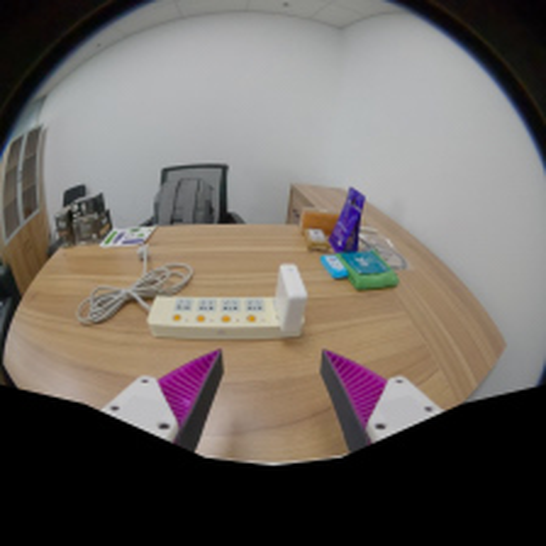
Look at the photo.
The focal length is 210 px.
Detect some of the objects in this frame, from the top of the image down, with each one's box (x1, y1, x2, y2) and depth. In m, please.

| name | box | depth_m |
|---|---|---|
| black office chair | [144, 163, 244, 227] | 1.111 |
| purple snack bag | [329, 188, 366, 254] | 0.585 |
| coiled gray cable | [76, 246, 193, 324] | 0.336 |
| green tissue pack | [336, 251, 400, 290] | 0.517 |
| blue packet | [341, 251, 390, 275] | 0.544 |
| blue packet | [319, 256, 349, 278] | 0.527 |
| white power adapter | [275, 263, 307, 336] | 0.280 |
| white power strip | [149, 266, 307, 339] | 0.319 |
| white power strip | [366, 375, 441, 444] | 0.070 |
| white power strip | [102, 375, 178, 441] | 0.070 |

